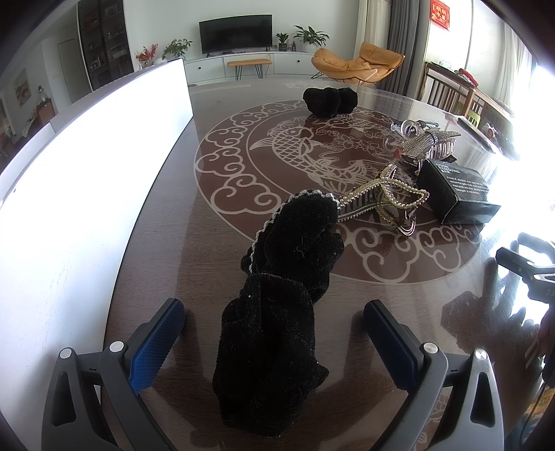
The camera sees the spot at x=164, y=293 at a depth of 12.0 cm.
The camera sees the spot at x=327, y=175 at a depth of 18.2 cm.
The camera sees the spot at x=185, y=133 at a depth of 24.0 cm.
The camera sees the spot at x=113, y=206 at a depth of 12.0 cm.
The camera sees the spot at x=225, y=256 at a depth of 13.5 cm.
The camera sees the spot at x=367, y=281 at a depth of 12.4 cm.
